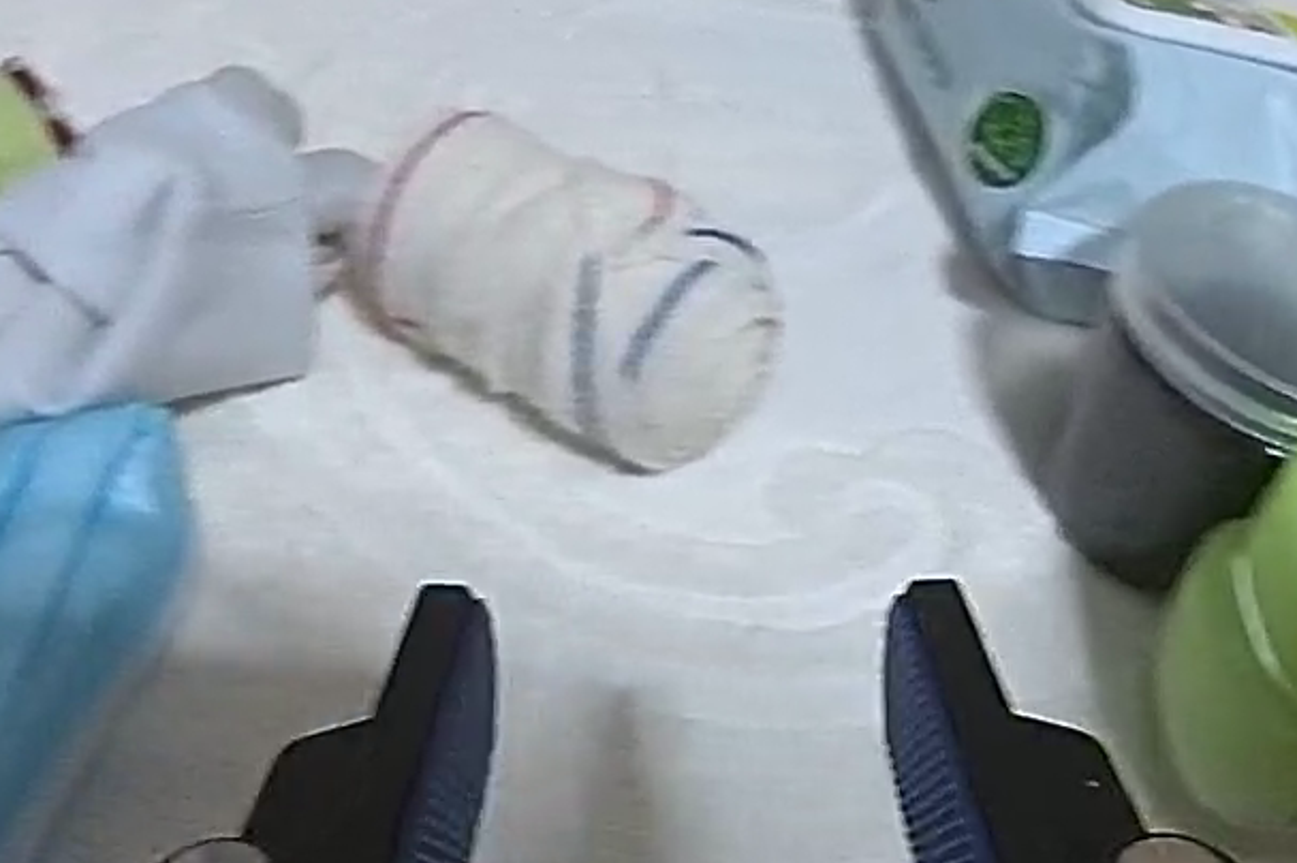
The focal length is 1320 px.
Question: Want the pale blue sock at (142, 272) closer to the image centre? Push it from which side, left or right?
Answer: left

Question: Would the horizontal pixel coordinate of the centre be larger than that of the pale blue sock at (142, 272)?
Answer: yes

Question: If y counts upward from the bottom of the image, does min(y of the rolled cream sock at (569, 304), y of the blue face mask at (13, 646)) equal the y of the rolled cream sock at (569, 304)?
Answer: no

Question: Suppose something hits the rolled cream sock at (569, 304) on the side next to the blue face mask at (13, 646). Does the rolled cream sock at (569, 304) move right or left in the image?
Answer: right

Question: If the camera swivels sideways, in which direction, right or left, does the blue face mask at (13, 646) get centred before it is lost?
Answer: left

